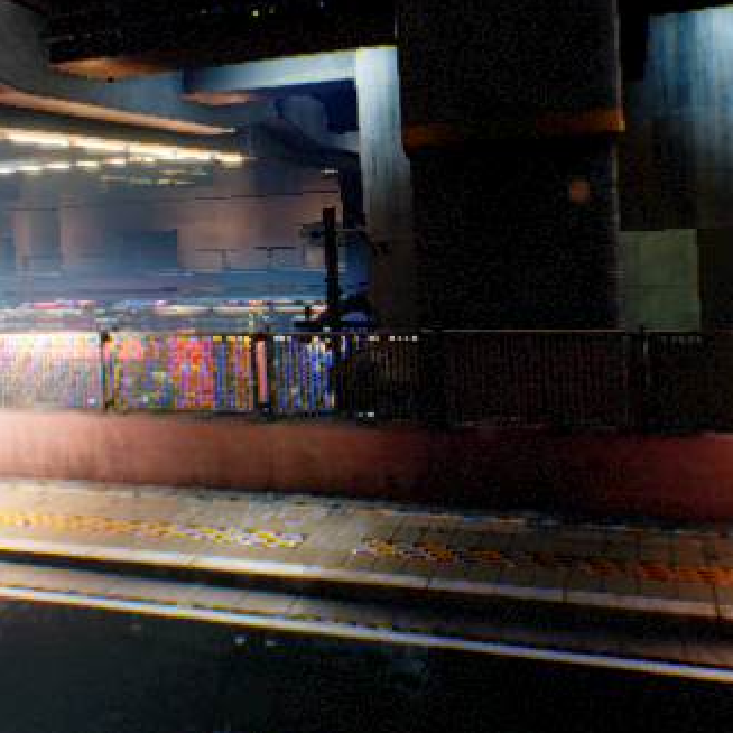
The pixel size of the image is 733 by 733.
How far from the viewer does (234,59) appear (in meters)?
17.1

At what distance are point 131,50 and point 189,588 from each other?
13.0 metres

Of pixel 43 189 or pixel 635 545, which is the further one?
pixel 43 189

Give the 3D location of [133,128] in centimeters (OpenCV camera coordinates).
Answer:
(-728, -757, 2220)

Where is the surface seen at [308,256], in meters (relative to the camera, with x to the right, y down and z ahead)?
(-4.63, -9.35, 58.72)

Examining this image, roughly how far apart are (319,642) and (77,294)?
2731cm

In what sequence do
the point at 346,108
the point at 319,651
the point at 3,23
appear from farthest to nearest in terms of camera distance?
1. the point at 346,108
2. the point at 3,23
3. the point at 319,651

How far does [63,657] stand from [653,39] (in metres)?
17.8

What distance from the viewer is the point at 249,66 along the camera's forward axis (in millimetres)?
21123

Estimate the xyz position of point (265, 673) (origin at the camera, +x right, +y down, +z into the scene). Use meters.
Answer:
(-0.84, 2.61, 7.11)

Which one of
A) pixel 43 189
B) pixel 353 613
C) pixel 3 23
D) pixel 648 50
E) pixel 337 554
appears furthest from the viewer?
pixel 43 189

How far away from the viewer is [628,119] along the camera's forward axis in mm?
17672

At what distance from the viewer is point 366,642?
291 inches

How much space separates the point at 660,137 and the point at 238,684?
638 inches

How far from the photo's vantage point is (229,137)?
2732 cm

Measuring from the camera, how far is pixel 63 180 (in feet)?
210

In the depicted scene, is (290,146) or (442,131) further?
(290,146)

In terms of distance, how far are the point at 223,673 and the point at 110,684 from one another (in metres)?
0.97

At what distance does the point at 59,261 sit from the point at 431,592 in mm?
69330

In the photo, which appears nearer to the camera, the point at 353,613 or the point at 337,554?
the point at 353,613

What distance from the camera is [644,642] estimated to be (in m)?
6.92

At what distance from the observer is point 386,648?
7.26 meters

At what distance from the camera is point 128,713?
679 cm
